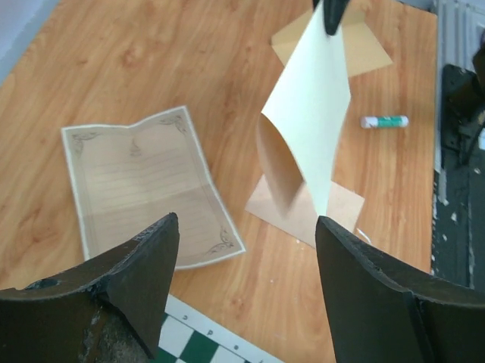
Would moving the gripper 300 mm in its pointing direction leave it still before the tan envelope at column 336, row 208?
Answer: No.
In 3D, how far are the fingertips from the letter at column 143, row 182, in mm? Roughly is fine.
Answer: 353 mm.
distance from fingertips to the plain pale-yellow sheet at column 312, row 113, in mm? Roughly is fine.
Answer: 94 mm.
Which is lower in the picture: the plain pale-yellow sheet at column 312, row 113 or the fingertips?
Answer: The fingertips.
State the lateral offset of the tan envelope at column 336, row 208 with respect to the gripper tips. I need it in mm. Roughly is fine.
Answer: Right by 134 mm.
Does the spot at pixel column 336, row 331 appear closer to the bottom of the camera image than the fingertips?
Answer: Yes.
